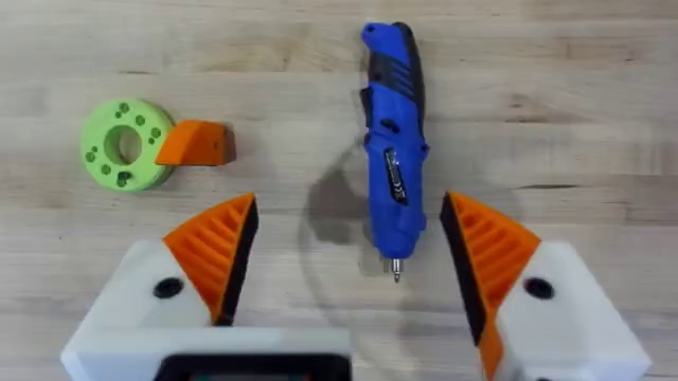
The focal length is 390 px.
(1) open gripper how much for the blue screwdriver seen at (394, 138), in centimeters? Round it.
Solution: 5 centimeters
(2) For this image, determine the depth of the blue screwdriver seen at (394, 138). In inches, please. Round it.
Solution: 13 inches
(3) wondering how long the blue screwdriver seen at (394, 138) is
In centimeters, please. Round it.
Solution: 20 centimeters
